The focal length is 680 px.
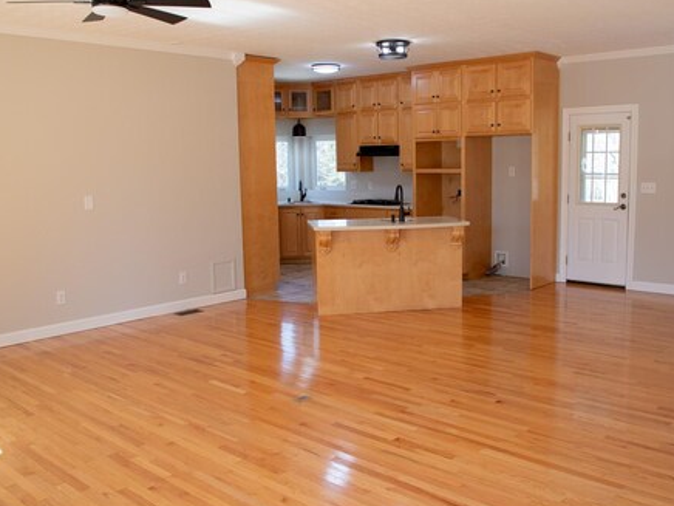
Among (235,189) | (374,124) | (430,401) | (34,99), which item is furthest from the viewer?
(374,124)

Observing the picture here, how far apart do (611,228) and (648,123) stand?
1.23 m

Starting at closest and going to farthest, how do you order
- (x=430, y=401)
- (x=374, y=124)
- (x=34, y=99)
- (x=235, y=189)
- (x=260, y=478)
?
(x=260, y=478), (x=430, y=401), (x=34, y=99), (x=235, y=189), (x=374, y=124)

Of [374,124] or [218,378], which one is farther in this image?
[374,124]

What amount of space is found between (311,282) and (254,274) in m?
0.96

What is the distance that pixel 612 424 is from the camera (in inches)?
151

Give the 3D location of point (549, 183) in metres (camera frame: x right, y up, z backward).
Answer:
(2.50, 0.82, -7.86)

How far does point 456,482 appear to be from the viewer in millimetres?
3254

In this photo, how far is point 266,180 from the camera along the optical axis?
7.88 meters

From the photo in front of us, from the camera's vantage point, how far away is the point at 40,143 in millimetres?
6062

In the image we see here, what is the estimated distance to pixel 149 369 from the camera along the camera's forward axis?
5.23 meters

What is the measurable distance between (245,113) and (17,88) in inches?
95.4

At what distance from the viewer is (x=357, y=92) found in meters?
9.63

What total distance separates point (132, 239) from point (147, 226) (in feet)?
0.66

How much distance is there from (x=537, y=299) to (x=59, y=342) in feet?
15.5

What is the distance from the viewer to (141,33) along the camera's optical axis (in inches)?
244

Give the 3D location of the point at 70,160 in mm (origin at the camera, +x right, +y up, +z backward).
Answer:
(-2367, 825, -6245)

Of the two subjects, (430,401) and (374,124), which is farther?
(374,124)

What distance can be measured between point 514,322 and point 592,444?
2.72 meters

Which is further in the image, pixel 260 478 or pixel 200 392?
pixel 200 392

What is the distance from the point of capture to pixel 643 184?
7.37 m

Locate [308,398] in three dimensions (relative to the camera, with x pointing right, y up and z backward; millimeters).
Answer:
(-184, -947, -4451)

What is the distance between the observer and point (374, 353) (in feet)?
17.8
